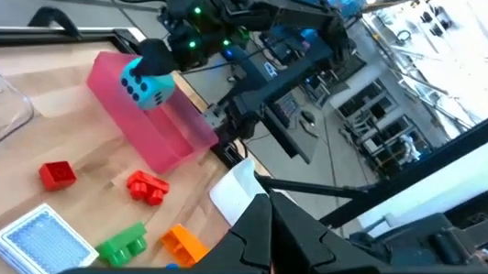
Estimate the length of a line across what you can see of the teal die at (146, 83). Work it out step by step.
True size: about 9.6 cm
Edge pixels: (127, 64), (164, 101)
Size in the image = sqrt((164 - 127)^2 + (101 - 64)^2) = 52 px
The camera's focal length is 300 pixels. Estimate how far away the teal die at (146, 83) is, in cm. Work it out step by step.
Distance = focal length * true size / size in the image = 300 * 9.6 / 52 = 55.4 cm
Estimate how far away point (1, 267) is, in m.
0.301
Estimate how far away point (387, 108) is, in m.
4.750
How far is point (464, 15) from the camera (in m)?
4.000
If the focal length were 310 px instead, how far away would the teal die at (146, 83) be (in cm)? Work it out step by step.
Distance = focal length * true size / size in the image = 310 * 9.6 / 52 = 57.2 cm
